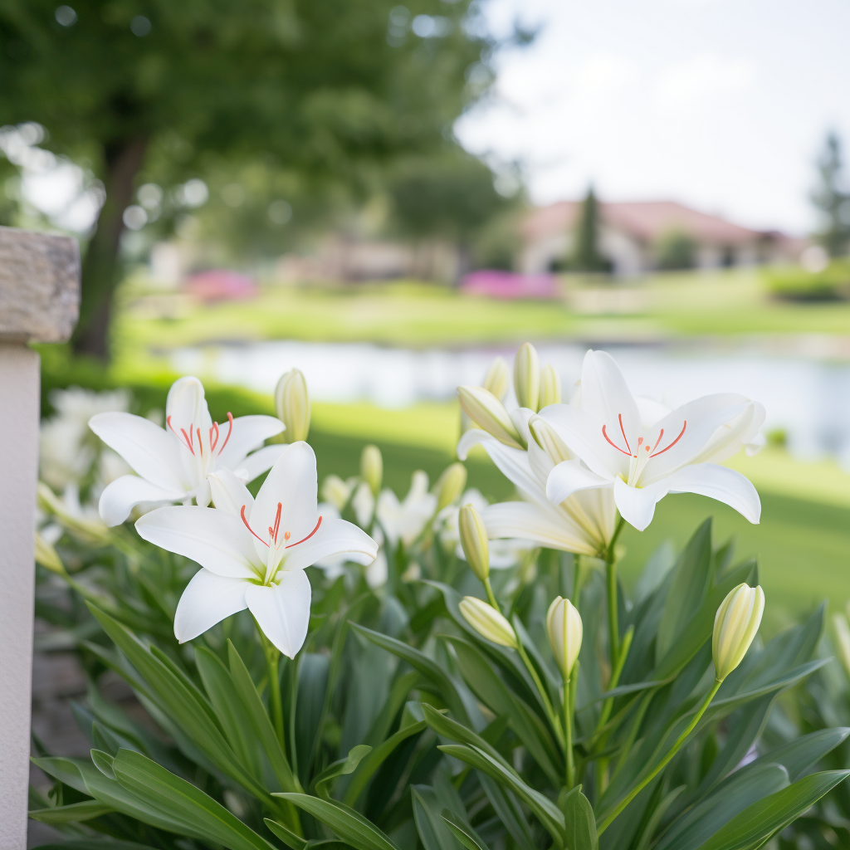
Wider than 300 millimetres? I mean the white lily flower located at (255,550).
no
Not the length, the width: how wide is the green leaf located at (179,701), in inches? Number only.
1.2
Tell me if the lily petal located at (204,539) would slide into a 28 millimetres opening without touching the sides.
no
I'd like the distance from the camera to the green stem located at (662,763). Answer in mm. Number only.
907
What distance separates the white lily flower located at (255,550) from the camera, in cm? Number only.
90.5
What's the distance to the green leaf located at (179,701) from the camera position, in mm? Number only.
993
